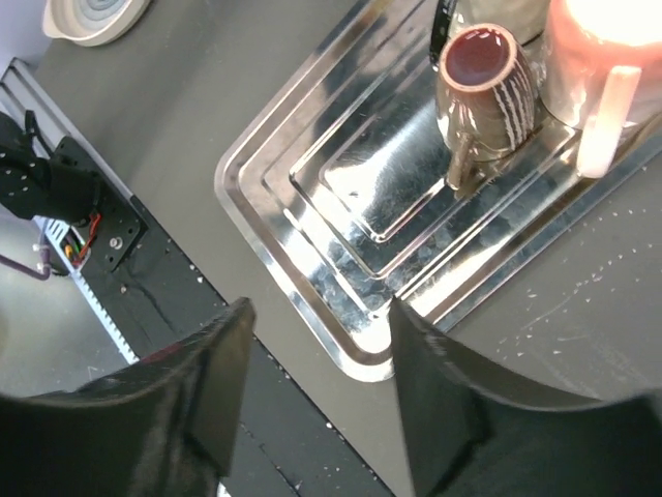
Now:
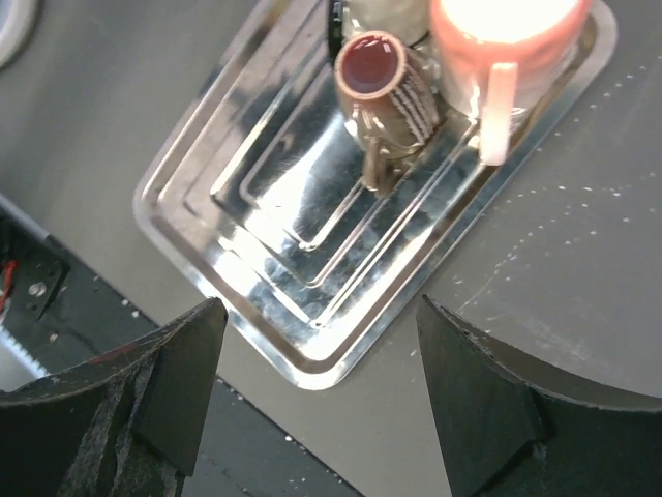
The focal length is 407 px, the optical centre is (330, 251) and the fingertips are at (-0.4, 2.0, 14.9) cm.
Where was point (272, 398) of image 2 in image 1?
[319, 382]
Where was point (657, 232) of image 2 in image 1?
out of view
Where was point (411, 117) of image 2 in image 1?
[509, 117]
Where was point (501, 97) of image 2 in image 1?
[616, 103]
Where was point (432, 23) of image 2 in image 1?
[550, 21]
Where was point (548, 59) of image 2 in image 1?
out of view
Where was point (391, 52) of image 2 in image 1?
[502, 46]
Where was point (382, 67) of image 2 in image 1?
[490, 61]
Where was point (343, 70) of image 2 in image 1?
[448, 61]
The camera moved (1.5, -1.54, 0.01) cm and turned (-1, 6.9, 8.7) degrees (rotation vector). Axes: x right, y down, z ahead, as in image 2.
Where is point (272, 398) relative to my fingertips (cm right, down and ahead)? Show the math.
In image 1: (319, 382)
Lens distortion: small
Without the rotation = (319, 382) rotated by (1, -6.9, -8.7) degrees = (290, 379)
Shift in y = 379 - 398 = -19 px
Pixels from centre = 379 - 251 = 128 px
Depth = (focal length * move down - pixels from centre * move ahead) / shift = (407 * (-1.54) - 128 * 0.01) / (-19) = (-626.78 - 1.28) / (-19) = -628.06 / (-19) = 33.1 cm
Right of the camera = (x - centre x) * depth / focal length = (272 - 330) * 33.1 / 407 = -4.7 cm
Down from the camera = (y - centre y) * depth / focal length = (398 - 251) * 33.1 / 407 = 12.0 cm
From the fingertips = (right, down, depth) - fingertips = (-4.7, 12.0, 33.1) - (-0.4, 2.0, 14.9) = (-4.3, 10.0, 18.2) cm
If I closed now, would that point be between the fingertips? no
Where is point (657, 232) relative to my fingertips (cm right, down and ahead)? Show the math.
In image 1: out of view, so can't triangulate
Depth ~ 25.7 cm
Right of the camera ~ 20.9 cm
Down from the camera ~ -1.3 cm
From the fingertips = (right, down, depth) - fingertips = (20.9, -1.3, 25.7) - (-0.4, 2.0, 14.9) = (21.3, -3.3, 10.8) cm
If I closed now, would that point be between the fingertips? no
